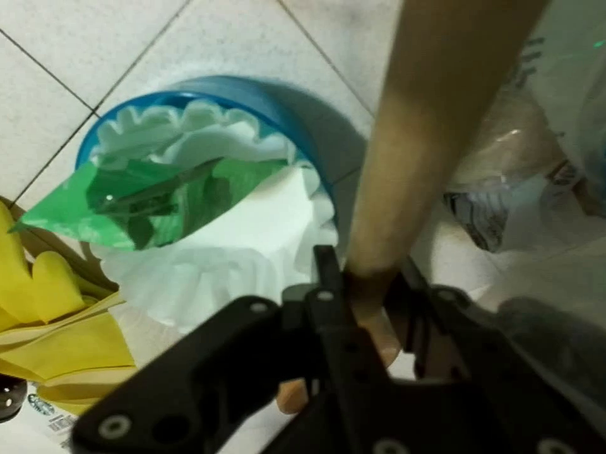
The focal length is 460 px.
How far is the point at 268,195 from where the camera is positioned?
0.236 metres

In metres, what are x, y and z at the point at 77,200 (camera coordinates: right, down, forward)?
(-0.083, -0.010, 0.166)

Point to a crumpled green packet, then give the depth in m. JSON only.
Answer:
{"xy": [149, 205], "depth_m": 0.151}

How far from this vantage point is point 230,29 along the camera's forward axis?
0.200 meters

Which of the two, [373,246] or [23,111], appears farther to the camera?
[23,111]

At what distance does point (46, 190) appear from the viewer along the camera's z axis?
0.268 m

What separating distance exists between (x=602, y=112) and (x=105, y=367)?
0.329 meters

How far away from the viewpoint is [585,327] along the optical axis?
0.385 ft

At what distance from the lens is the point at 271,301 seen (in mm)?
123

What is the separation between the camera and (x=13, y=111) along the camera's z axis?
0.774ft

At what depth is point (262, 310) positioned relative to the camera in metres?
0.118

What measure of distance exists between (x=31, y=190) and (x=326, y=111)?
0.601 ft

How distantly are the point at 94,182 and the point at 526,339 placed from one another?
0.132m

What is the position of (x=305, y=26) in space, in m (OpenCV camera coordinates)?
(0.001, -0.085, 0.197)

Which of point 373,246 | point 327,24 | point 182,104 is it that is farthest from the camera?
point 327,24

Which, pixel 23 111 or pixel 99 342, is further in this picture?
pixel 99 342

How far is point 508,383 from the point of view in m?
0.089

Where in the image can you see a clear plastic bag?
[591,94]
